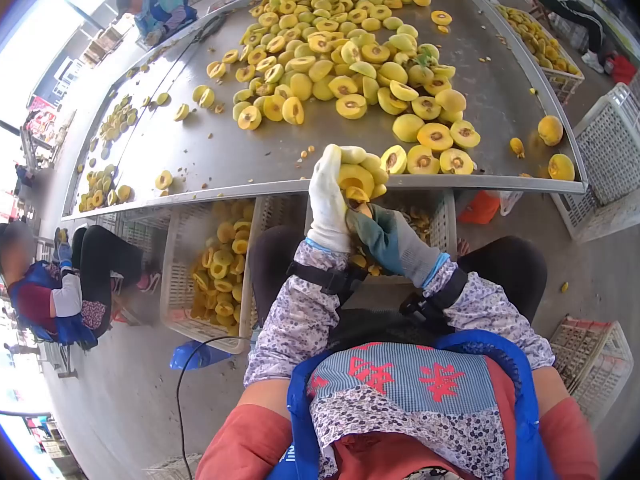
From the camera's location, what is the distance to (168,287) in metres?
0.680

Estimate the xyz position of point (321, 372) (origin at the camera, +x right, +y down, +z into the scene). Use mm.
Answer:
(1, 148, 246)

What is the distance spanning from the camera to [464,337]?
26.8 cm

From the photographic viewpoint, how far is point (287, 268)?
1.114 ft

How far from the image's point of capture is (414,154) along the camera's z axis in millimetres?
374

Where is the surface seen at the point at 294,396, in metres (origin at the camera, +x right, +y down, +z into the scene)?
(-0.024, 0.146, 0.194)

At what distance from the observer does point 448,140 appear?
1.206ft

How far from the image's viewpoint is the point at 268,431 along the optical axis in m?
0.176

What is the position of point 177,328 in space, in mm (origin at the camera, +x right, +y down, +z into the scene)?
(-432, 271, 621)

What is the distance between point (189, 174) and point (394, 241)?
1.729 ft

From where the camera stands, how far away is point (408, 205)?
29.21 inches

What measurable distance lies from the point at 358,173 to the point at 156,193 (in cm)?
58.8

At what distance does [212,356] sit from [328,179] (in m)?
0.743

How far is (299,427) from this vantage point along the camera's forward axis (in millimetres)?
160

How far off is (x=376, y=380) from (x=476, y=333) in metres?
0.150

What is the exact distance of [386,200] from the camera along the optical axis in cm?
72.3
